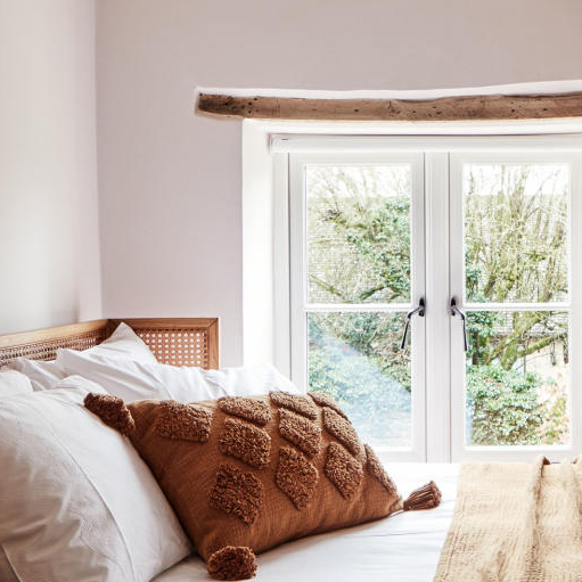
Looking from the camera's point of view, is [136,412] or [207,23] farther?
[207,23]

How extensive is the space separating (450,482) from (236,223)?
1.16 metres

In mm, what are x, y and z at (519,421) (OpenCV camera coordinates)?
(880, 505, 3571)

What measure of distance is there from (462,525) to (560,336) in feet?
5.33

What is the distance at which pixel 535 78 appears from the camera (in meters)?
3.05

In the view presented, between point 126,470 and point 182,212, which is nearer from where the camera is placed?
point 126,470

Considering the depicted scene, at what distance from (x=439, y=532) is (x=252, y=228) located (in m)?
1.50

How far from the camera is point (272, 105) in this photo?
3229 millimetres

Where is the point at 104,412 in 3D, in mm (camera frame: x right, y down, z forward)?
(-376, 247, 1976)

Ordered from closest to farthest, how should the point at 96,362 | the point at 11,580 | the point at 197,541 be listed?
the point at 11,580 < the point at 197,541 < the point at 96,362

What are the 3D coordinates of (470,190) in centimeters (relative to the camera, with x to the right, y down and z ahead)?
(69, -38, 355)

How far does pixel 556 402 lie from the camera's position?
11.7 feet

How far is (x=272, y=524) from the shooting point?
6.51 ft

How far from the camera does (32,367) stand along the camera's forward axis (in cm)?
224

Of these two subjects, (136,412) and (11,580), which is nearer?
(11,580)

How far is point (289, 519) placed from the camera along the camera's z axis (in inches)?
79.5

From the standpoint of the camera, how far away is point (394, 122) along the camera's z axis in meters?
3.26

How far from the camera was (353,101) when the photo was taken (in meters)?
3.21

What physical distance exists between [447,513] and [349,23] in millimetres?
1683

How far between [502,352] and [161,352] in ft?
4.35

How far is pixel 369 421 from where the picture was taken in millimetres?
3643

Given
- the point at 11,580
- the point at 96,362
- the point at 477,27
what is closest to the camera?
the point at 11,580

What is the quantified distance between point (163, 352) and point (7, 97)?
915 millimetres
